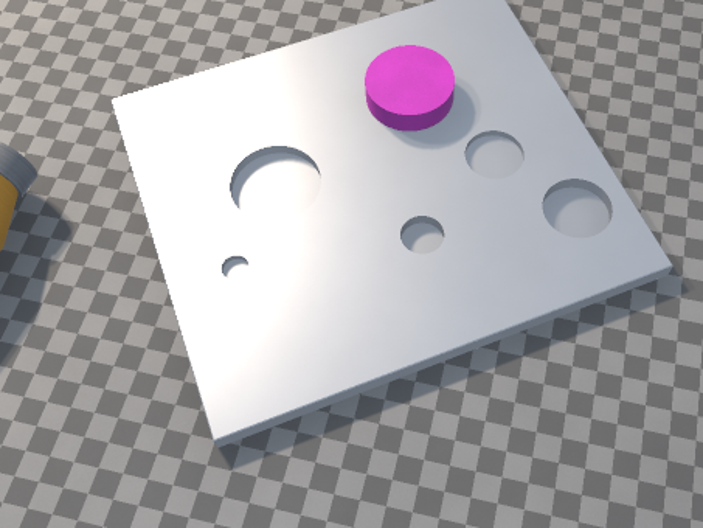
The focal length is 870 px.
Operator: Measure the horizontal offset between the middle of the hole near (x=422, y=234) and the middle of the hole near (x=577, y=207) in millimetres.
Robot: 76
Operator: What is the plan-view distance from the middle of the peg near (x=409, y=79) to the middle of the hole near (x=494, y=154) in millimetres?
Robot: 56
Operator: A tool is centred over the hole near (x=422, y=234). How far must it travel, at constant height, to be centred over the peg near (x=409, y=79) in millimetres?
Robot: 83
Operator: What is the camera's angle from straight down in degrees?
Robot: 29
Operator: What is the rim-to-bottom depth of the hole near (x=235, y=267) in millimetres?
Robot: 4
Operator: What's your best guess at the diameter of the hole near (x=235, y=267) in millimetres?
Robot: 13
